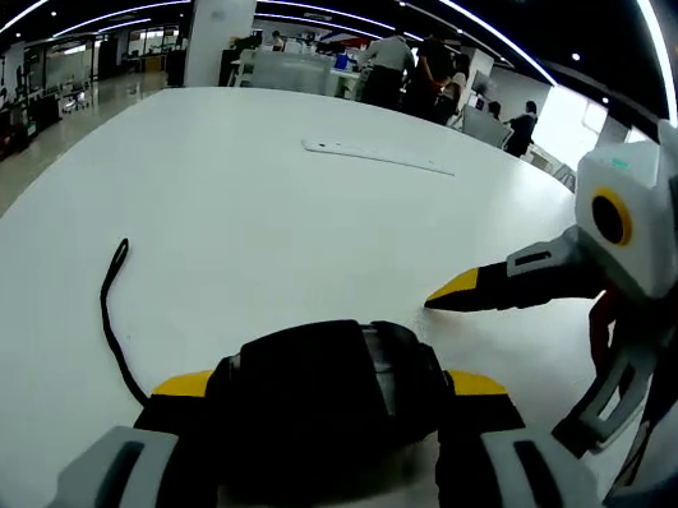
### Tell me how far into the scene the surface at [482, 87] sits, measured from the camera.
3288 mm

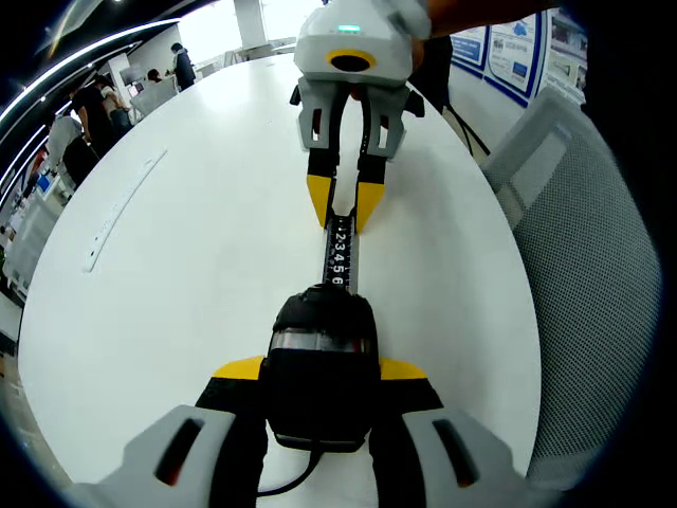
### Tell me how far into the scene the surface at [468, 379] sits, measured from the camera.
124 mm

